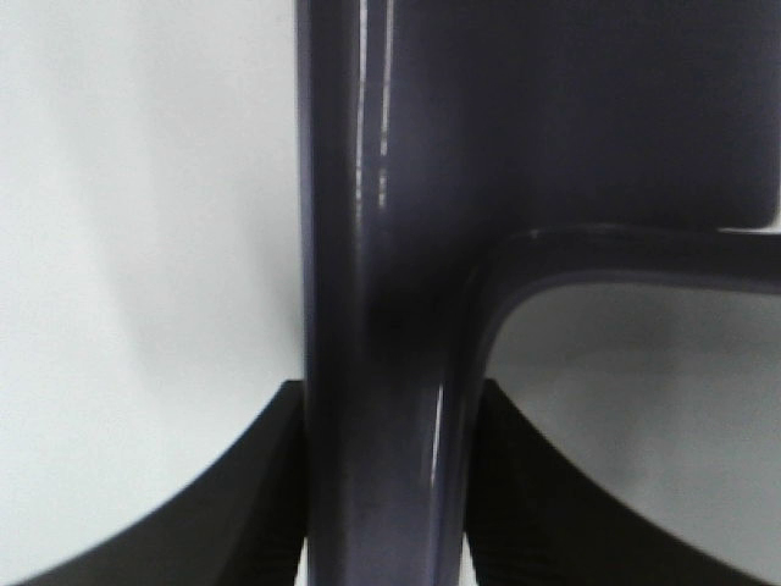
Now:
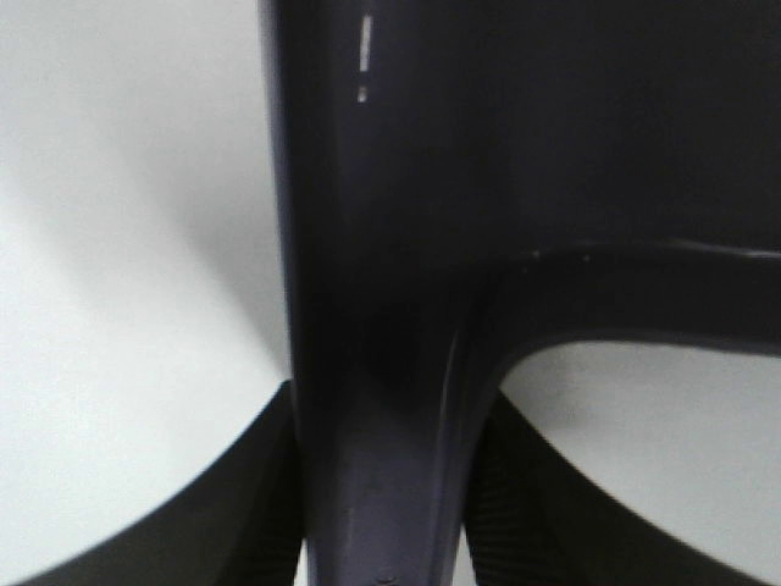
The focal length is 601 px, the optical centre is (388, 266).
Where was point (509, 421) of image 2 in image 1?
on the gripper
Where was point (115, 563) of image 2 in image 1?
on the gripper
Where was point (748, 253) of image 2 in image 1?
out of view
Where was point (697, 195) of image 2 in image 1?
out of view
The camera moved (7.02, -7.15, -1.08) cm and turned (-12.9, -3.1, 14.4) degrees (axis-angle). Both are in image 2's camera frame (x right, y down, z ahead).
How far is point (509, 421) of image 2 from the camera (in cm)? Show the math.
Match in image 1: it moves with the camera, so can't triangulate
Depth ~ 9.9 cm
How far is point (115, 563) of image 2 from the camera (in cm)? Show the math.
Match in image 1: it moves with the camera, so can't triangulate
Depth ~ 6.2 cm
